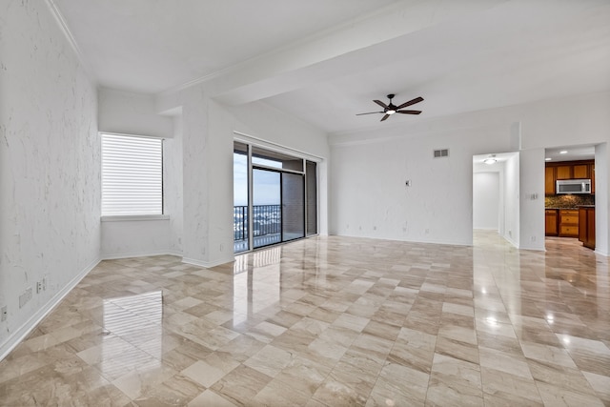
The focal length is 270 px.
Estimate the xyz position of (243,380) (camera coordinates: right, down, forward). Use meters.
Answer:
(-0.40, 1.14, 1.72)

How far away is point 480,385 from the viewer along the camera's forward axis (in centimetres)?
166

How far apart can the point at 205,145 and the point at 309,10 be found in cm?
264

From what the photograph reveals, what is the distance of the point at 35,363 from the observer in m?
1.92

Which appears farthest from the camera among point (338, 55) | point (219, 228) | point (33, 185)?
point (219, 228)

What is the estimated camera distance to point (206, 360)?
195 centimetres

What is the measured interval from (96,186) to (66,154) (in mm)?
1538

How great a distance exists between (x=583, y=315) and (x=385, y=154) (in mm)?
5785

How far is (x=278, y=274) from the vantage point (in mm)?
4211

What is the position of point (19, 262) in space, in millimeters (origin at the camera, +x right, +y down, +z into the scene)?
(-2486, 515, 2324)

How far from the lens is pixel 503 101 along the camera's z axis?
19.0ft

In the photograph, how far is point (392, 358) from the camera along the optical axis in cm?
196

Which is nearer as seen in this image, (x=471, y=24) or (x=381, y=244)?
(x=471, y=24)

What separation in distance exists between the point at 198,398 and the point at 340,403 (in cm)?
82

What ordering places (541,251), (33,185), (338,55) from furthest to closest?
(541,251) > (338,55) > (33,185)

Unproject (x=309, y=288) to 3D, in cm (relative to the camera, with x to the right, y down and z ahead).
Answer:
(6, 112, 352)

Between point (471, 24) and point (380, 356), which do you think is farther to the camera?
point (471, 24)

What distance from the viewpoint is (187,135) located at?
4.85 m

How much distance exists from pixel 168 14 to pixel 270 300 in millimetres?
3468

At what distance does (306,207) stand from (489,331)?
6040mm

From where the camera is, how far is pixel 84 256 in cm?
407

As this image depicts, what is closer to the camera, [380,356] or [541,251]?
[380,356]

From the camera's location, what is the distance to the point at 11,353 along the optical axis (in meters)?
2.05
